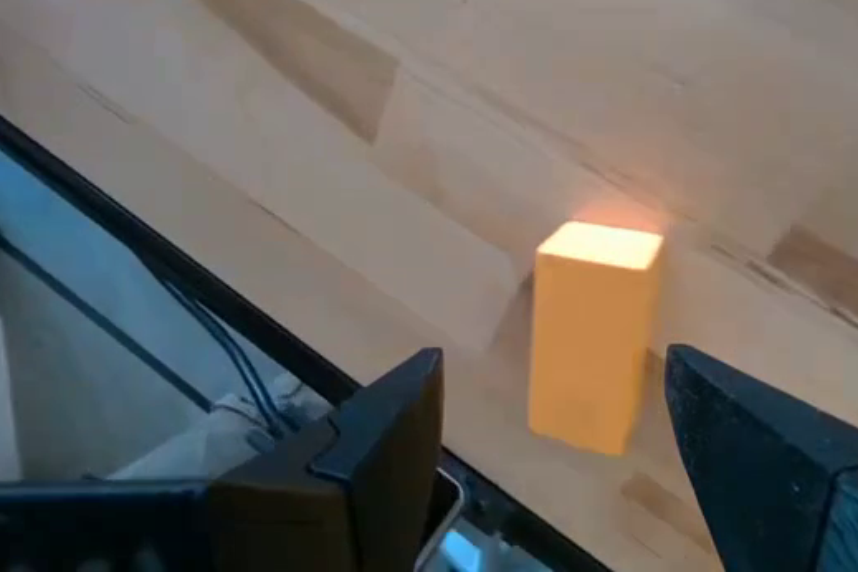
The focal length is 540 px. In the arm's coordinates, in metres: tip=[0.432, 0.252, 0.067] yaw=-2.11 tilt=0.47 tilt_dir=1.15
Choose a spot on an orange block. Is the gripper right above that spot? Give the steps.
Orange block: pixel (600, 260)
Where the gripper would land: (613, 301)
Gap right in the picture ≈ -0.004 m
Gap up in the picture ≈ 0.010 m
Picture right, in the arm's axes = (cos(yaw), sin(yaw)) = (cos(-2.11), sin(-2.11)) = (-0.513, -0.858)
Picture up, in the arm's axes = (-sin(yaw), cos(yaw)) = (0.858, -0.513)
Move = gap right · picture right + gap up · picture up = -0.004 · (-0.513, -0.858) + 0.010 · (0.858, -0.513) = (0.011, -0.002) m
New position = tip + move = (0.432, 0.252) + (0.011, -0.002) = (0.443, 0.250) m
Distance to move = √(0.011² + (-0.002)²) = 0.011 m
Lined up (within 0.02 m)? 0.011 < 0.02, so yes
